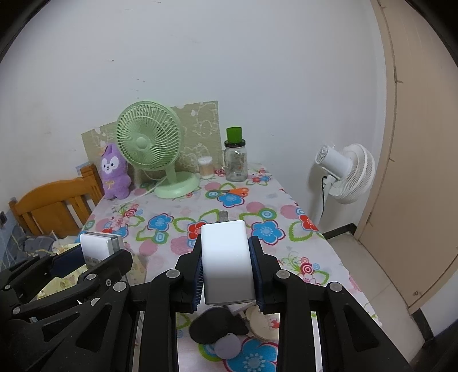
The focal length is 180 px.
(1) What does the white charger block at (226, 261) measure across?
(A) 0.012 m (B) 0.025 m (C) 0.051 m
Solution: (B)
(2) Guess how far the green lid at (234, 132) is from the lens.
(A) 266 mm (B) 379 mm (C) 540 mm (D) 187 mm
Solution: (C)
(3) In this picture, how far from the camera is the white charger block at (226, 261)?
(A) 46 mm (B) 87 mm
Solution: (B)
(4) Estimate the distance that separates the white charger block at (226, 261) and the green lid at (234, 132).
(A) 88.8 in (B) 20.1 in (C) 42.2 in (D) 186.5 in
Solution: (B)
